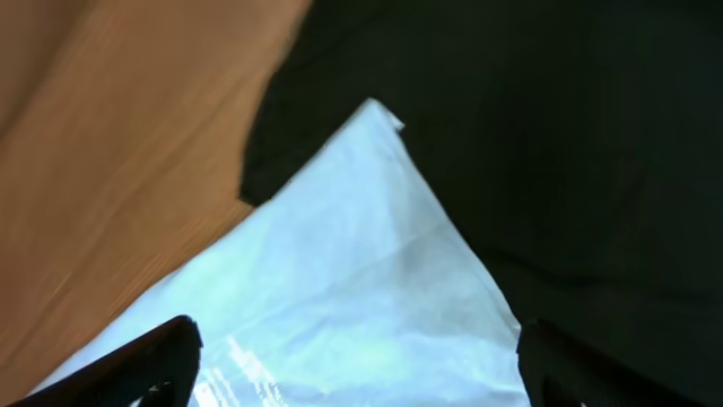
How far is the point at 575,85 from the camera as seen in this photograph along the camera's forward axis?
0.271 meters

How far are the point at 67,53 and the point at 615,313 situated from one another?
564mm

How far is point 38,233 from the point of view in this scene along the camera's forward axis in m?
0.420

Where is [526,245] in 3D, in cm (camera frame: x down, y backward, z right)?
(3.6, -29.9, 13.8)

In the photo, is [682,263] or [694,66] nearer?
[694,66]

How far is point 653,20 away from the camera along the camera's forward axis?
0.838 ft

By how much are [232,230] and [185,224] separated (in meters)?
0.053

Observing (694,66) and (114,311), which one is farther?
(114,311)

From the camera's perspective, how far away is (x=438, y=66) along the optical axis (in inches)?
11.49

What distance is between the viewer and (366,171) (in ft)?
1.057

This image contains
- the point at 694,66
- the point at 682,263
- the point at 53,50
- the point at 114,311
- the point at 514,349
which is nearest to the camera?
the point at 694,66

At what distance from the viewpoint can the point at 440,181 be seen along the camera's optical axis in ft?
1.012

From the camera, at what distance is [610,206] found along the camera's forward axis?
0.912ft

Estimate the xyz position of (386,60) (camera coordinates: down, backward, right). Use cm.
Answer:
(-11.6, -30.0, 2.4)

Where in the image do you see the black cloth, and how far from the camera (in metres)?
[542,136], 0.282 metres

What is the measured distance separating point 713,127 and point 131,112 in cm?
49.2

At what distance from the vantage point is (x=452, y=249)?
1.042 ft

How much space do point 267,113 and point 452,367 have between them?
0.947 ft
